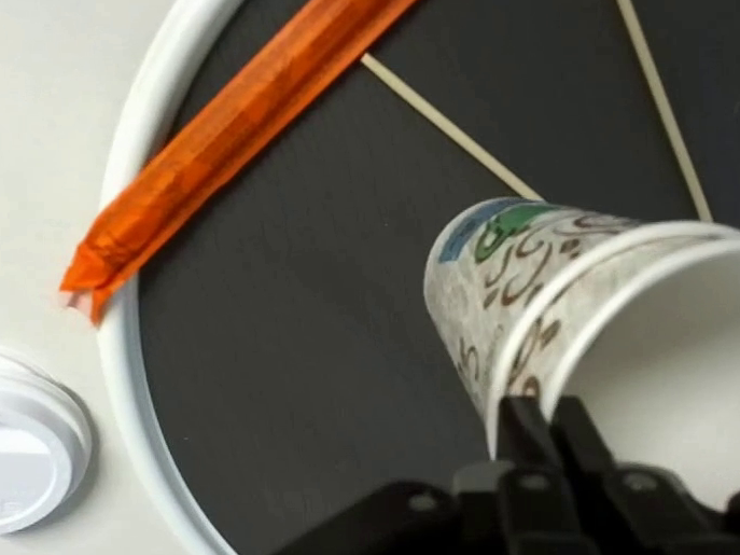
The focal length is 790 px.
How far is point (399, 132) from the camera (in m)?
0.32
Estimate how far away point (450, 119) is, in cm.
32.4
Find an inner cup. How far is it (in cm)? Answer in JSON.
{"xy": [726, 369], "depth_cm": 22.2}
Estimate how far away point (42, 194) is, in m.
0.33
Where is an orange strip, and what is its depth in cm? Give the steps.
Pixel: (238, 140)
Edges: (212, 100), (262, 149)
Size in the image = sqrt((262 - 212)^2 + (149 - 100)^2) = 70 px
Physical size: about 2.5 cm
Depth = focal length * physical size / size in the image = 790 * 2.5 / 70 = 28.2 cm
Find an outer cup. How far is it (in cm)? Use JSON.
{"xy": [707, 329], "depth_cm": 22.1}
